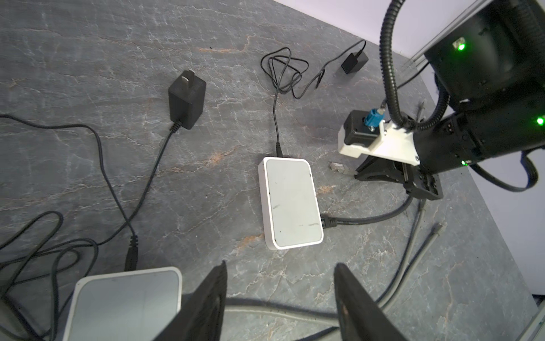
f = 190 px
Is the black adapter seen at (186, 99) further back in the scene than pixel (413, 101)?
no

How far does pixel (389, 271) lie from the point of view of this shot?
28.9 centimeters

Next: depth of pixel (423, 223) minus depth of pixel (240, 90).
7.3 centimeters

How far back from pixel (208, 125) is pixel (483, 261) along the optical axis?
15.5 centimeters

